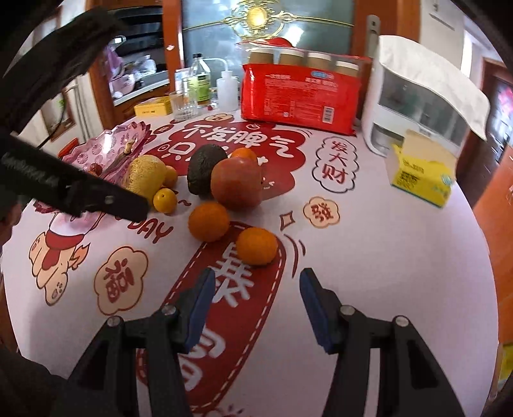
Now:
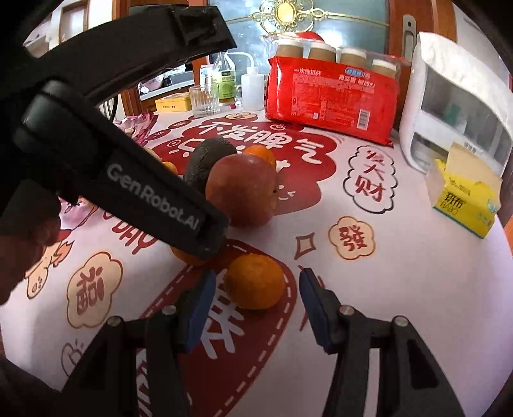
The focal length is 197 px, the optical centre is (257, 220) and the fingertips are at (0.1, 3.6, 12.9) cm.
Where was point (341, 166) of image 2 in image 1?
[310, 158]
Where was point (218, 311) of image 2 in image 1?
[233, 272]
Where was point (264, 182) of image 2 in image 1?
[255, 178]
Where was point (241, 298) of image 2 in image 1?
[247, 259]
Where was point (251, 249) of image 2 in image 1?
[248, 226]
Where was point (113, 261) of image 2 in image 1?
[137, 252]
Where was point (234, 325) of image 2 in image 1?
[246, 279]
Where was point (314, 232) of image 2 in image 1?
[292, 210]
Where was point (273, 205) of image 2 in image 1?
[260, 194]
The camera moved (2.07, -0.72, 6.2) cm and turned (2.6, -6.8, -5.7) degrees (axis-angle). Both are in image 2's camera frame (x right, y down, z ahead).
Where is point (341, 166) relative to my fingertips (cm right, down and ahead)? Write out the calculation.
Same point in image 1: (310, 158)
Lens distortion: small
With the camera's turn undone = (310, 158) rotated by (-2.6, 6.8, 5.7) degrees = (341, 172)
Disparity in y = 172 − 166 = 6 px, too small to triangulate
Estimated depth ≈ 26.9 cm
Right of the camera ≈ 12.6 cm
Down from the camera ≈ -8.1 cm
From the fingertips = (right, down, depth) − fingertips = (12.6, -8.1, 26.9) − (0.1, 3.6, 12.9) = (12.5, -11.7, 14.0) cm
Would closing now pinch that exact spot? no
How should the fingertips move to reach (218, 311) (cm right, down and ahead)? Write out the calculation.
Same point in image 1: (233, 272)
Lens distortion: small
With the camera's turn undone = (233, 272) rotated by (-2.6, 6.8, 5.7) degrees = (251, 280)
Disparity in x = 251 − 218 = 33 px
Pixels from centre = 251 − 257 = -6 px
Depth = (focal length × move right − pixels from centre × move ahead) ÷ disparity = (197 × 2.07 − (-6) × 6.2) ÷ 33 = (407.79 − (-37.2)) ÷ 33 = 444.99 ÷ 33 = 13.5 cm
Right of the camera ≈ -2.9 cm
Down from the camera ≈ 6.9 cm
From the fingertips = (right, down, depth) − fingertips = (-2.9, 6.9, 13.5) − (0.1, 3.6, 12.9) = (-3.0, 3.3, 0.6) cm
Would closing now pinch that exact spot? no
